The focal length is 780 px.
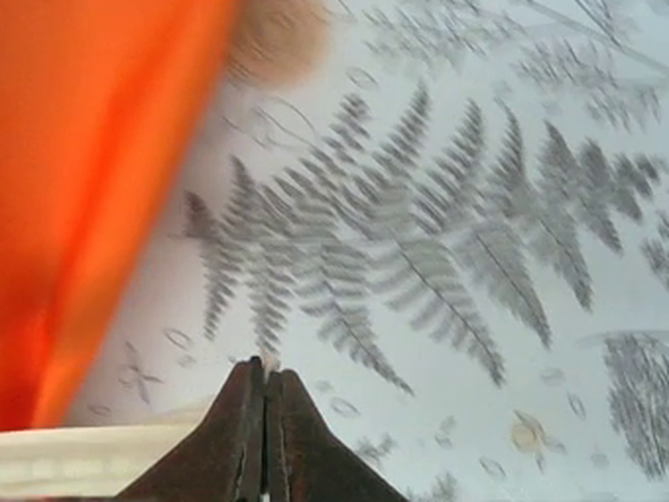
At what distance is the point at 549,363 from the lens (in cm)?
25.4

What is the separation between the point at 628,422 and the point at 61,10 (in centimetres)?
21.4

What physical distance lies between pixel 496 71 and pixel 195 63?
0.10 meters

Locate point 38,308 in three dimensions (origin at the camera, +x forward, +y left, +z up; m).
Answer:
(0.218, 0.086, -0.016)

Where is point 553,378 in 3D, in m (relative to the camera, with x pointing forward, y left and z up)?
(0.254, -0.070, -0.041)

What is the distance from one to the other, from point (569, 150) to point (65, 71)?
0.16 m

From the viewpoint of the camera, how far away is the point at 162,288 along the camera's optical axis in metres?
0.26

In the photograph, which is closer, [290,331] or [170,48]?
[170,48]

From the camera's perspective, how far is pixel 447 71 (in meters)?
0.26

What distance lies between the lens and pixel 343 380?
25.4cm

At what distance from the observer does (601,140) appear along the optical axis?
26.1 centimetres

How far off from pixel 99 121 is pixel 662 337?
0.617 ft

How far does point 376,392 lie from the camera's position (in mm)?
253

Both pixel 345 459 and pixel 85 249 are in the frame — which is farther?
pixel 85 249

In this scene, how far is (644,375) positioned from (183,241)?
0.512 feet

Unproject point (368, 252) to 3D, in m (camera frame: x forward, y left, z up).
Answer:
(0.258, -0.011, -0.001)

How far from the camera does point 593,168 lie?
0.26 m

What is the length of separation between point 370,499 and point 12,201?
6.64 inches

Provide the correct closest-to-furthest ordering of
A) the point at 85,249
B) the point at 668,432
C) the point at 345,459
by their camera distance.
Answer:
1. the point at 345,459
2. the point at 85,249
3. the point at 668,432

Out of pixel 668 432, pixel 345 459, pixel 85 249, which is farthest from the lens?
pixel 668 432

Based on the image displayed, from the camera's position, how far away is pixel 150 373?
25.4cm

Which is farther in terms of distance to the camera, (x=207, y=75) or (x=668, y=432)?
(x=668, y=432)

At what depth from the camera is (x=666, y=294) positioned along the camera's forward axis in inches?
10.08
